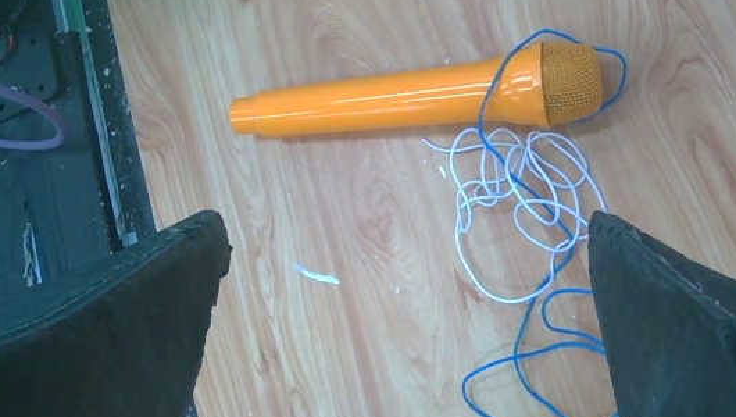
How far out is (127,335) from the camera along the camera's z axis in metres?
0.107

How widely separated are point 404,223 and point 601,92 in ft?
0.469

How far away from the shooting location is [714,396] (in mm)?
79

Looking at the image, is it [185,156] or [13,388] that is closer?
[13,388]

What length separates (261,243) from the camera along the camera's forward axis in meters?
0.413

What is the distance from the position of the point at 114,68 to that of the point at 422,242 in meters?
0.282

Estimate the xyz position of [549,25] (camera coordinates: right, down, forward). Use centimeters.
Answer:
(11.2, -11.2, 35.0)

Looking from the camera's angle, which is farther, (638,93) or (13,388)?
(638,93)

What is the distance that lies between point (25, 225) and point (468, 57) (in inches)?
13.98

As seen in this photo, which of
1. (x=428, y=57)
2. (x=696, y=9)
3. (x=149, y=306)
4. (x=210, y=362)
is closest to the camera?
(x=149, y=306)

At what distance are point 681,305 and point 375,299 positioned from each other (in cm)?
30.0

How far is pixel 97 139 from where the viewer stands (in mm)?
472

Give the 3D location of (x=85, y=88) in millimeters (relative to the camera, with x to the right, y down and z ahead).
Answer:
(-220, -95, 480)

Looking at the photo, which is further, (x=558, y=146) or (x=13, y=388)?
(x=558, y=146)

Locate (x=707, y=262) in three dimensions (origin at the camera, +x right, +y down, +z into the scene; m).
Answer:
(0.187, 0.030, 0.315)

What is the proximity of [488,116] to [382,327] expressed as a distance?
0.481ft

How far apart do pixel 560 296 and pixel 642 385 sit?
0.800ft

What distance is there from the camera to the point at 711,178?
1.033 feet

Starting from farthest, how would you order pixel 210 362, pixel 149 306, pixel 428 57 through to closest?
pixel 210 362
pixel 428 57
pixel 149 306

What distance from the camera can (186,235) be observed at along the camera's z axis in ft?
0.429

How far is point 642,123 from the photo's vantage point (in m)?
0.329

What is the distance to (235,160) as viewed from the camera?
1.392 ft

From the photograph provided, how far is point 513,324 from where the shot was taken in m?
0.351
